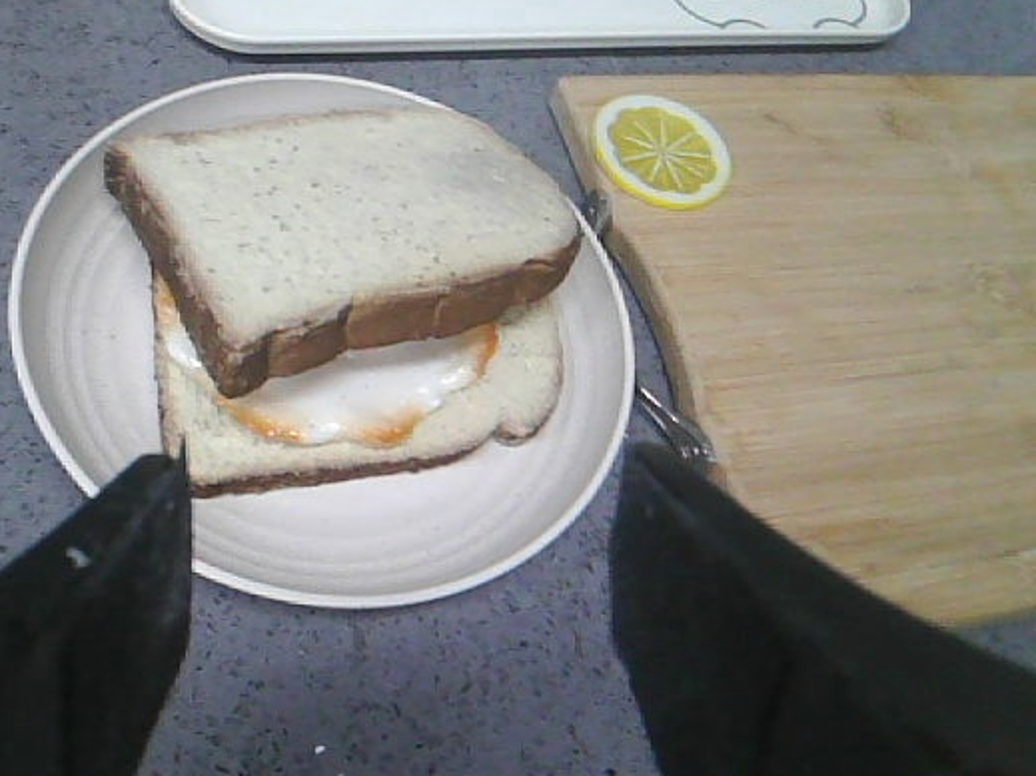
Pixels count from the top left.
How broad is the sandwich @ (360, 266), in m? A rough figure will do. around 0.13 m
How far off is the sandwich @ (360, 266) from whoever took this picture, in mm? around 284 mm
